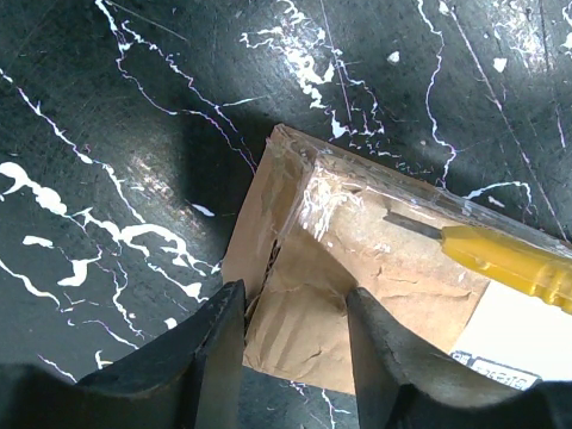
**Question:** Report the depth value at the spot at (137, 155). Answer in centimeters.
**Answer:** 19.1 cm.

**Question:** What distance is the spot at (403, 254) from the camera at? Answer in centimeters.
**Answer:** 14.2 cm.

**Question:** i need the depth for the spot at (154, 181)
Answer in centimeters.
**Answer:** 19.5 cm.

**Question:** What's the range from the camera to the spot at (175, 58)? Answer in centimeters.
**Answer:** 18.0 cm.

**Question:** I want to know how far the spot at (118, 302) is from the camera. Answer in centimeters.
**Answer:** 21.3 cm.

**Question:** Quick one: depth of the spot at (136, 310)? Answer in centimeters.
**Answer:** 21.5 cm.

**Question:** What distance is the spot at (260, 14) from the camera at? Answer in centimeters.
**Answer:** 17.9 cm.

